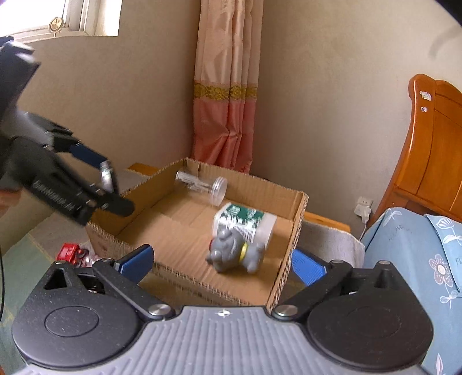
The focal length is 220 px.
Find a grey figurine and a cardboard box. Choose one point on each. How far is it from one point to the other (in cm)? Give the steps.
Grey figurine: pixel (230, 251), depth ≈ 25.7 cm
Cardboard box: pixel (172, 219), depth ≈ 35.1 cm
Gap in the image plane ≈ 9.8 cm
Depth gap = 35.1 − 25.7 = 9.4 cm
Straight-line distance = √(gap in the image plane² + depth gap²) = √(9.8² + 9.4²) = 13.6 cm
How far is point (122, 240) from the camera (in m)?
0.30
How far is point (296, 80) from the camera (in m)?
0.85
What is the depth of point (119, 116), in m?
0.51
